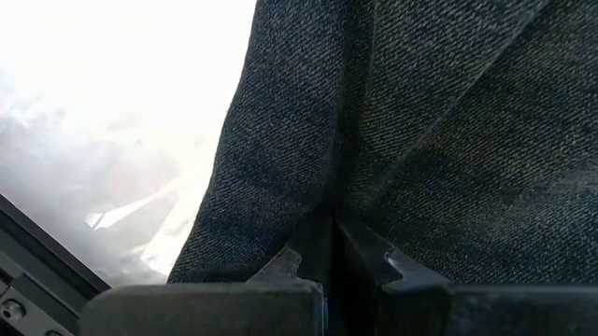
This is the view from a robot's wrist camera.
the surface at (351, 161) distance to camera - 0.102 m
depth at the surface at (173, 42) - 0.105 m
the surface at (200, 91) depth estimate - 0.109 m
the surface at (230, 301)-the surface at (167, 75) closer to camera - the surface at (230, 301)
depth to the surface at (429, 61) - 0.088 m
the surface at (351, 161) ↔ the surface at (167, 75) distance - 0.073 m
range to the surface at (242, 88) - 0.097 m
